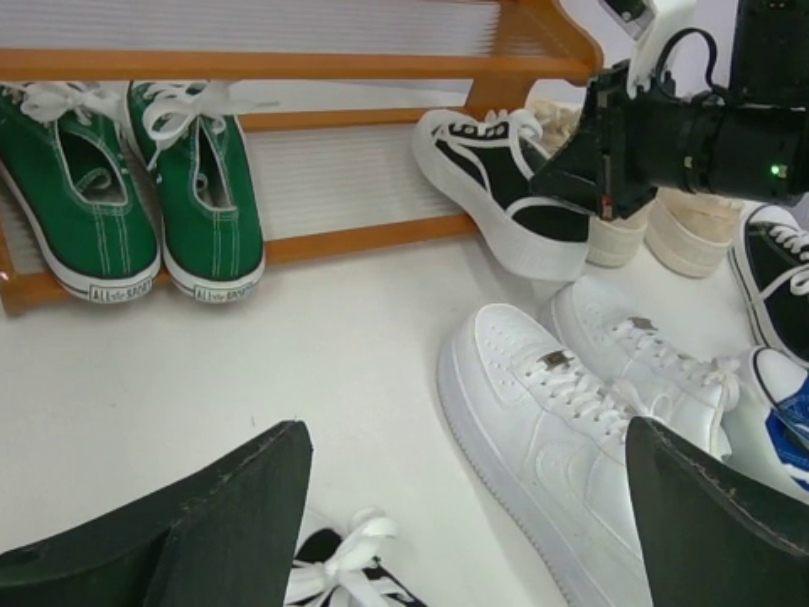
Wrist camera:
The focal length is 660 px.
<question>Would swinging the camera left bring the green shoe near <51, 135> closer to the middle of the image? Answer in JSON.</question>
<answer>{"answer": "yes"}</answer>
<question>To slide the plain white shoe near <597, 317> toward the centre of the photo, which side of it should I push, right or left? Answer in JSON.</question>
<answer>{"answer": "right"}</answer>
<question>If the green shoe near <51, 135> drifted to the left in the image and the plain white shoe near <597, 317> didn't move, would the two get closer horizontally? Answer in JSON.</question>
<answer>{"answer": "no"}</answer>
